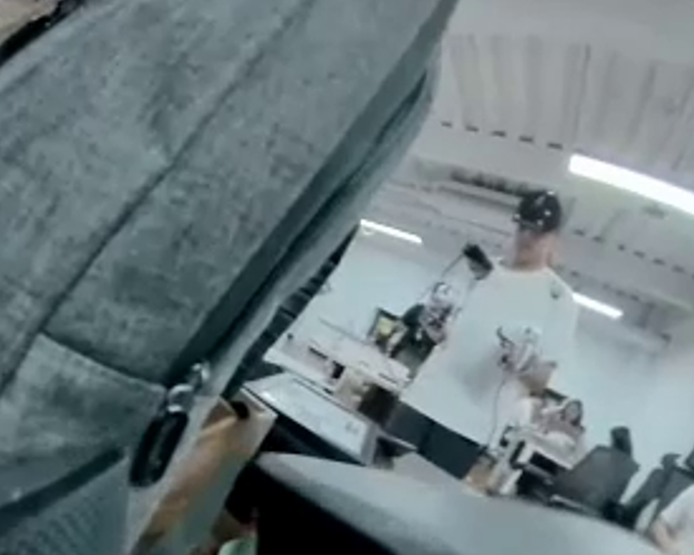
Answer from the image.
Tell me how far into the scene point (x=518, y=145) sits, measured from the camera. Answer: roughly 3.41 m
Depth estimate for point (x=493, y=157), please. Answer: roughly 3.51 m
Based on this photo, what's the distance between point (x=518, y=129) and point (x=493, y=157)? Answer: roughly 0.34 m
Could you estimate how far point (x=518, y=129) is from the camera? Answer: roughly 3.25 m
